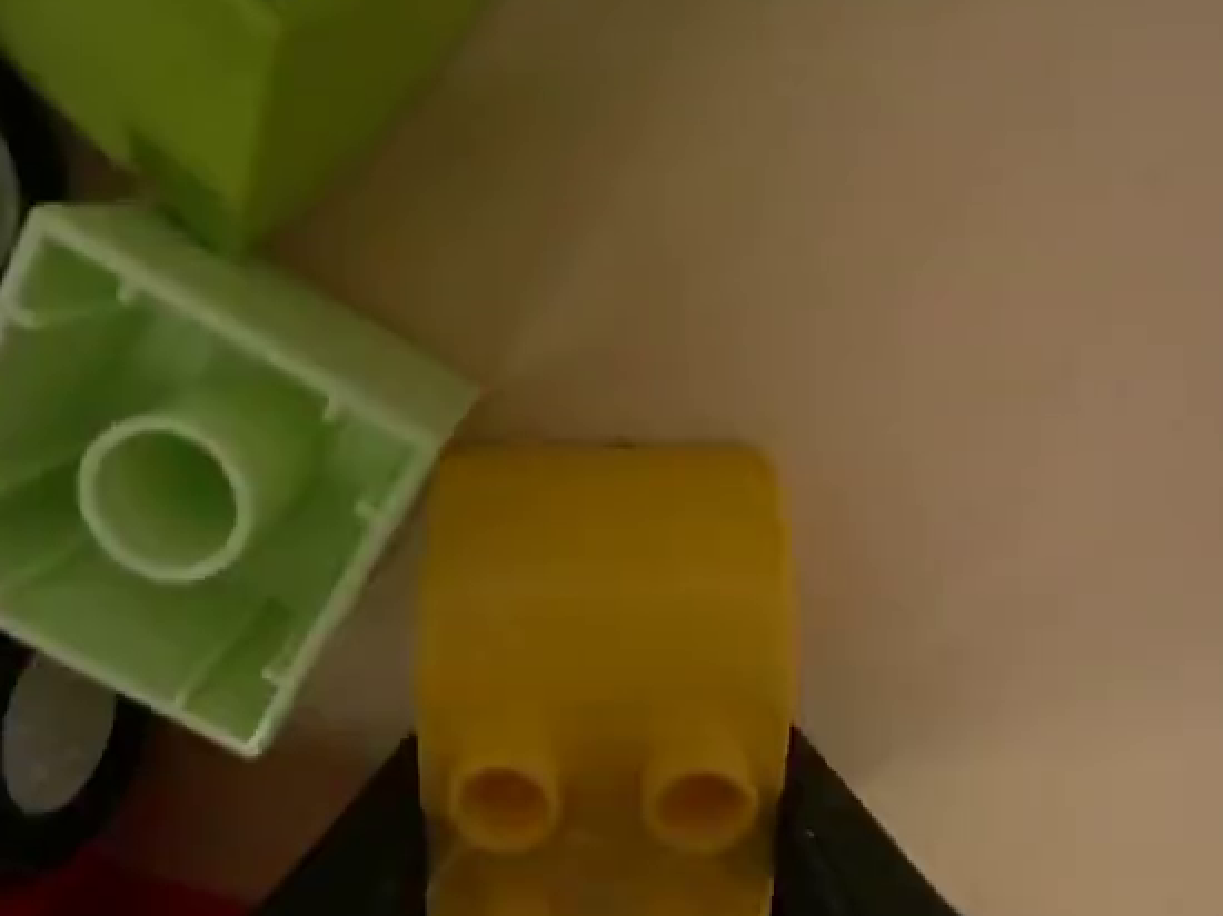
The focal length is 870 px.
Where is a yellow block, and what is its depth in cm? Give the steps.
Position in the image: (605, 610)
Edges: (416, 713), (792, 713)
Size in the image = 792 - 416 = 376 px
True size ≈ 3.0 cm
Distance = focal length * true size / size in the image = 870 * 3.0 / 376 = 6.9 cm
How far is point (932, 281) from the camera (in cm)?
8.0
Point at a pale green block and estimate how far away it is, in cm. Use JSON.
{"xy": [170, 474], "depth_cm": 6.9}
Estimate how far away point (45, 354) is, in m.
0.064
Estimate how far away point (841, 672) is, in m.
0.092
